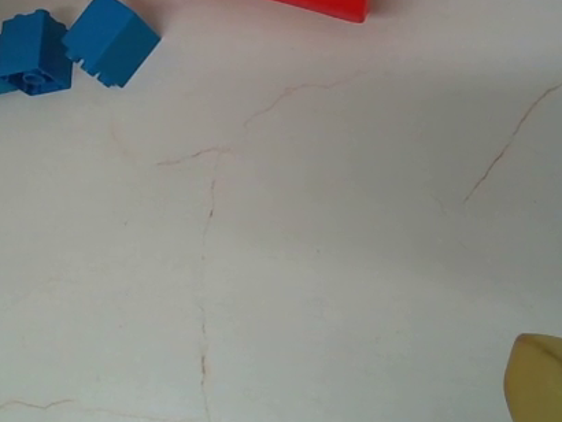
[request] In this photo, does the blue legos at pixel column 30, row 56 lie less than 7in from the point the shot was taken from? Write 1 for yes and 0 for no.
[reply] 0
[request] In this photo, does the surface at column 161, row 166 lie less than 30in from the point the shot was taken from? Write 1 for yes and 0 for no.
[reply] 1
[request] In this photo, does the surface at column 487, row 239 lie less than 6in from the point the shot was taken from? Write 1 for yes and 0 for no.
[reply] 0
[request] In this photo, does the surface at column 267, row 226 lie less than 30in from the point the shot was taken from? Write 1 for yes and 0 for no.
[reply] 1
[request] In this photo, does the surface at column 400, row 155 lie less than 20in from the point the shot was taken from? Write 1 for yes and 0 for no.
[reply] 1
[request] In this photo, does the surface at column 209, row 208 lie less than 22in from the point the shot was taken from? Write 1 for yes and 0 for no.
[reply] 1
